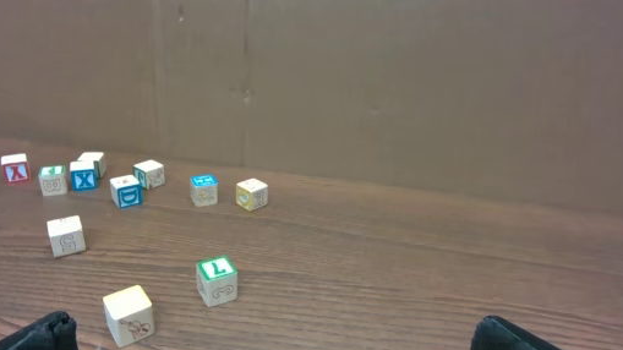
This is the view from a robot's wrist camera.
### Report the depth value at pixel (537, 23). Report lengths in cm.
52.1 centimetres.

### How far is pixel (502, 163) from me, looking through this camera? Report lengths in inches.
23.5 inches.

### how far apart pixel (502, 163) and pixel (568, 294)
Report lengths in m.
0.224 metres.

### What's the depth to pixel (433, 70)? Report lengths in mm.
556 millimetres.

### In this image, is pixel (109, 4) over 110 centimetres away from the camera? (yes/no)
No.

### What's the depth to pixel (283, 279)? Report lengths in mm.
395 millimetres.

